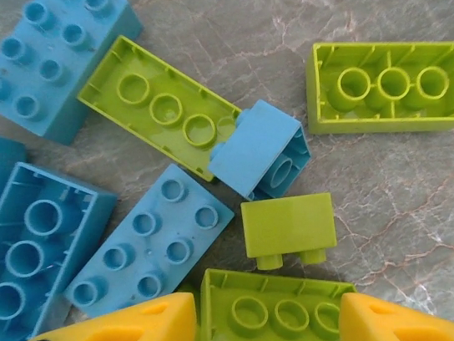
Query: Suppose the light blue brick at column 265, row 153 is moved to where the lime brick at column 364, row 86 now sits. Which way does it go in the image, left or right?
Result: Right.
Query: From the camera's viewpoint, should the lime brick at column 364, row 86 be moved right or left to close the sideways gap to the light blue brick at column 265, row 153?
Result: Left.
